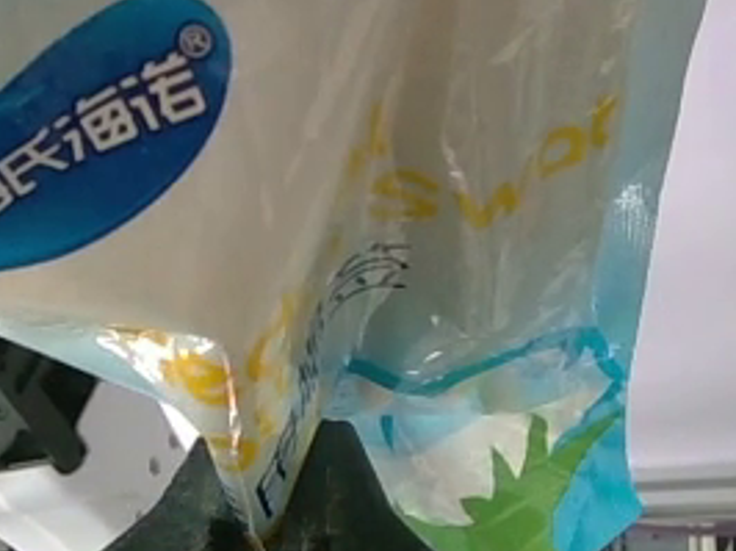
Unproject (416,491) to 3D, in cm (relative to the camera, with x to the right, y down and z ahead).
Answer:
(0.7, 3.1, 15.4)

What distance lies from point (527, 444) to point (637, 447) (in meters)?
0.688

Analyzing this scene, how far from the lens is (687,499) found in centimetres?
80.9

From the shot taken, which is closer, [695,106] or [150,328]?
[150,328]

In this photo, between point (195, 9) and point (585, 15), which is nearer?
point (195, 9)

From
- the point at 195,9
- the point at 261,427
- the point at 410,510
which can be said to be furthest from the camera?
the point at 410,510

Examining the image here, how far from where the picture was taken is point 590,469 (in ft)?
0.523

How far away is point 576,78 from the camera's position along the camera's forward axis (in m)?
0.113

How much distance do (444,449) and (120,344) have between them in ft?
0.222

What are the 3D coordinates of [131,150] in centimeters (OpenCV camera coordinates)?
(-1.9, -1.0, 8.5)

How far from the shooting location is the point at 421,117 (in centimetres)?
11.1

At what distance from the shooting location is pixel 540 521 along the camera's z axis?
15.9 cm

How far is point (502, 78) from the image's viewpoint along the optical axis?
11.0 cm

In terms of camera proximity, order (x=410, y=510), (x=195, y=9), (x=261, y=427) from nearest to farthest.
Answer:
(x=195, y=9), (x=261, y=427), (x=410, y=510)

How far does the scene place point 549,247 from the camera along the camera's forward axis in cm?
13.0

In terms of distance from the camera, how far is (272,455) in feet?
0.349

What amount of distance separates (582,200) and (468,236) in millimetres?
14

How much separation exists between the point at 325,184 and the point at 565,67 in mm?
30

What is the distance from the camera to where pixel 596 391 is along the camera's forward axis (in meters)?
0.152

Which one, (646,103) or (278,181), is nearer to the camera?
(278,181)

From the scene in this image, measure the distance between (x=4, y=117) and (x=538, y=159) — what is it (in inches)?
2.39

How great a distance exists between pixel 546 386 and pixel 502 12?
0.060 m

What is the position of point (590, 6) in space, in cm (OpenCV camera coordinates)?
(2.2, -2.6, 10.7)
